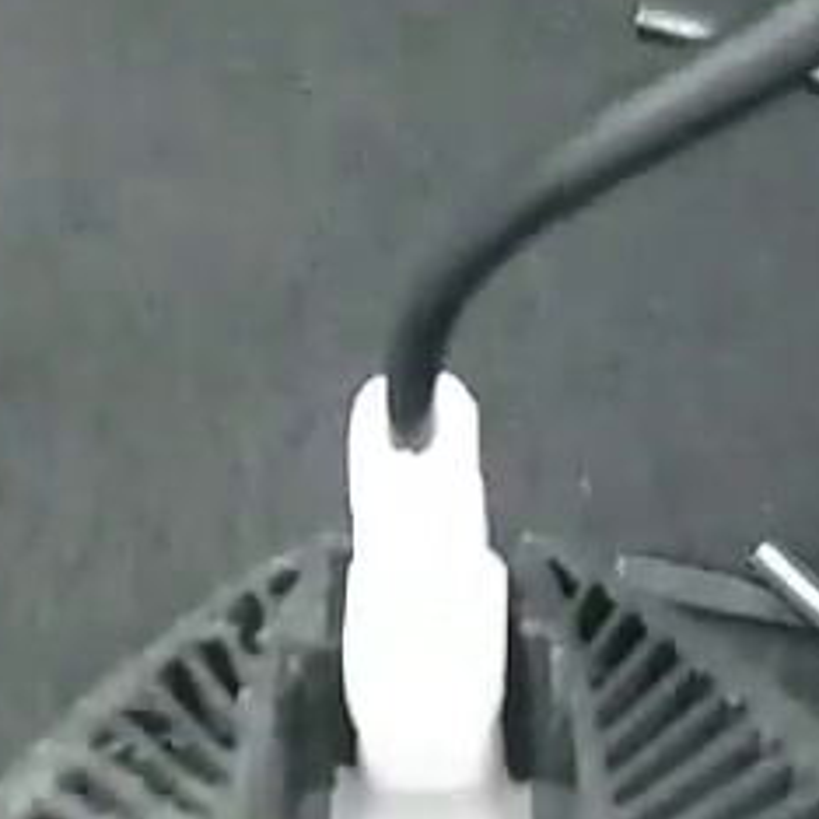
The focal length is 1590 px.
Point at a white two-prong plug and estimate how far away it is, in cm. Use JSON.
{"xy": [428, 652], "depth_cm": 12.0}
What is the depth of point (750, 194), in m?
0.220
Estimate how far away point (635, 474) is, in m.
0.207
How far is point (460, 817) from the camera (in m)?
0.124
